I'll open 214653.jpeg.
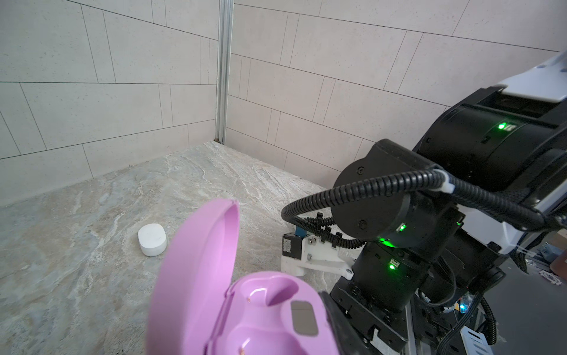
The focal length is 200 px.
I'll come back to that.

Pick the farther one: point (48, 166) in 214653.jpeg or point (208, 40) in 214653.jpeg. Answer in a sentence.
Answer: I'd go with point (208, 40) in 214653.jpeg.
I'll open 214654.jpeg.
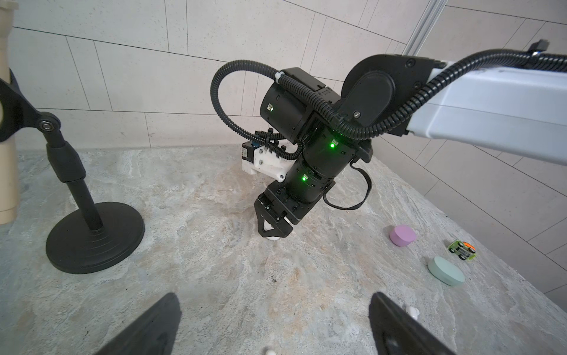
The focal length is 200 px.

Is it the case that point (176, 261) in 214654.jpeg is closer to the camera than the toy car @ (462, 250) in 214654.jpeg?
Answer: Yes
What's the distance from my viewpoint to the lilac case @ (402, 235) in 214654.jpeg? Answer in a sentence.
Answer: The camera is 423 mm from the lilac case @ (402, 235) in 214654.jpeg.
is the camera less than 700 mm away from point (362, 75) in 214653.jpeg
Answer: Yes
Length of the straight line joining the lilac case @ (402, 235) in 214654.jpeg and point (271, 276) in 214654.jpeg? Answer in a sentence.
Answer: It's about 302 mm.
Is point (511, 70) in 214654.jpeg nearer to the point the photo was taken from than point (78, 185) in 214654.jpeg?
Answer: Yes
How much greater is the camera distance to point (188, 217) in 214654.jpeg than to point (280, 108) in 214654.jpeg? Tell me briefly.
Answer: Just about 132 mm.
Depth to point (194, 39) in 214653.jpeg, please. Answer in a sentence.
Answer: That's 627 mm.
